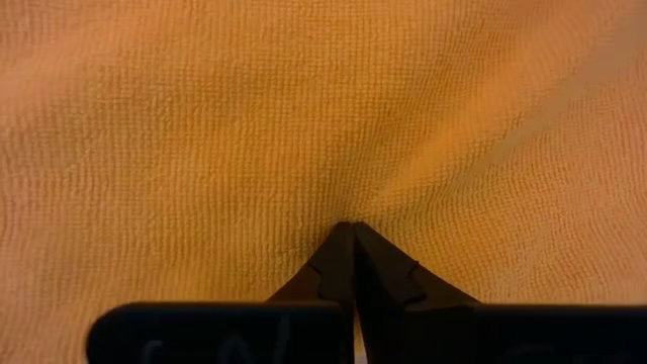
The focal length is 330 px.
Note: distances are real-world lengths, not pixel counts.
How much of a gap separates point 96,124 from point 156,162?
0.059ft

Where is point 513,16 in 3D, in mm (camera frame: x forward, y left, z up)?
(101, -58, 53)

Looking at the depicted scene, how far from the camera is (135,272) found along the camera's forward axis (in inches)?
3.88

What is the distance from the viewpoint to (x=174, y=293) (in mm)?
100

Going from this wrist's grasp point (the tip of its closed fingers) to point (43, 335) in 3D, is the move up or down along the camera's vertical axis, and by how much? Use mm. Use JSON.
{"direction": "down", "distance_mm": 25}

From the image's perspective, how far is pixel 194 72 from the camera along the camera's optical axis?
3.55 inches

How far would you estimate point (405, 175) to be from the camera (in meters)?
0.106

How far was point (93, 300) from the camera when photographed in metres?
0.098

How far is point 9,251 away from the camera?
0.295 ft

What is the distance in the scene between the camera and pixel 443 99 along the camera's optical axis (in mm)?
105

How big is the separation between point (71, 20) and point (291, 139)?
0.067 m

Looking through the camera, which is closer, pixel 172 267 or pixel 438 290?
pixel 438 290

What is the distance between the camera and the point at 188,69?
0.295 feet

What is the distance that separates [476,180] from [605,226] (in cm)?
5.1

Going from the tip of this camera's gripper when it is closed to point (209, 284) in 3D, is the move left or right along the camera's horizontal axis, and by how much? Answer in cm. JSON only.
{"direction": "left", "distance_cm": 4.6}

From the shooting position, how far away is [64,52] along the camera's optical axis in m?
0.086

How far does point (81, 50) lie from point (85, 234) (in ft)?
0.168

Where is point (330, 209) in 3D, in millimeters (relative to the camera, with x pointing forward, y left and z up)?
(104, -1, -8)

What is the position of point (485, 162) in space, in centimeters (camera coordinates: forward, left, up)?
(10.8, -5.3, 0.8)

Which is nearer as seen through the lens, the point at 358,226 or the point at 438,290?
the point at 438,290

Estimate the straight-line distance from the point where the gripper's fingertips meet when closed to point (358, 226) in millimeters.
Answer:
13

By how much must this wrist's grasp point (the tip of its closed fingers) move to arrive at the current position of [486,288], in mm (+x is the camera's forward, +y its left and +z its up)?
(2, -45, -16)

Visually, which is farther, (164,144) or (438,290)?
(164,144)

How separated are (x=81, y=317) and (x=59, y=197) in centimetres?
3.7

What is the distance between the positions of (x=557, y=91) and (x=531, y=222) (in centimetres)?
4.5
